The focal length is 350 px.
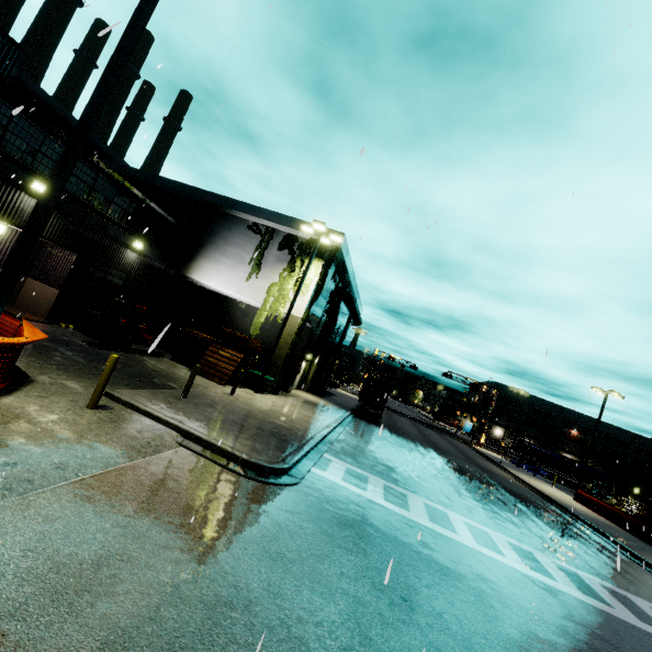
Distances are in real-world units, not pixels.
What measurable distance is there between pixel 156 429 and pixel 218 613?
17.8ft

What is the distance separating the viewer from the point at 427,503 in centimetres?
1228

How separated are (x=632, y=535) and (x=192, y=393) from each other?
29.1 m

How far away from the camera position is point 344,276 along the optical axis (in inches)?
1106

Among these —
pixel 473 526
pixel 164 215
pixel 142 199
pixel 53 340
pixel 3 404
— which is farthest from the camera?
pixel 164 215

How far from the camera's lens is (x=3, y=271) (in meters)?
5.55

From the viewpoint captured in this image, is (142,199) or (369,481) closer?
(369,481)

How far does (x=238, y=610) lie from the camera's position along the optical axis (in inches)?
168

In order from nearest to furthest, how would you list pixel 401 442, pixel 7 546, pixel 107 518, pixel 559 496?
pixel 7 546
pixel 107 518
pixel 401 442
pixel 559 496

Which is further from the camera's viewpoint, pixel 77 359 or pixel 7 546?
pixel 77 359

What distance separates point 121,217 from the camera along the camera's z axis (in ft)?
60.2

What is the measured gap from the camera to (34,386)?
26.9 feet

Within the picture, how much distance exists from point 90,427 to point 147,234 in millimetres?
15891

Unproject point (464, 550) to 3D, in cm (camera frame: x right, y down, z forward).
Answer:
(363, 587, 926)

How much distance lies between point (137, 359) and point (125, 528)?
1284 cm

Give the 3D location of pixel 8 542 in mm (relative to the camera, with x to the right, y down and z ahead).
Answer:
(-3549, 2417, 3901)

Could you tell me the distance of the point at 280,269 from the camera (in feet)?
74.3

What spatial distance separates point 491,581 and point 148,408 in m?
9.30

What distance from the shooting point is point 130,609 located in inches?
146

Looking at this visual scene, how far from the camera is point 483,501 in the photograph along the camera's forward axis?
16.4m

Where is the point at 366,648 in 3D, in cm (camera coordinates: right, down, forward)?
(51, 410, 451)

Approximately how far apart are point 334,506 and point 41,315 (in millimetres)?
16325

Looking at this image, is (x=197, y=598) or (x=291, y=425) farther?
(x=291, y=425)
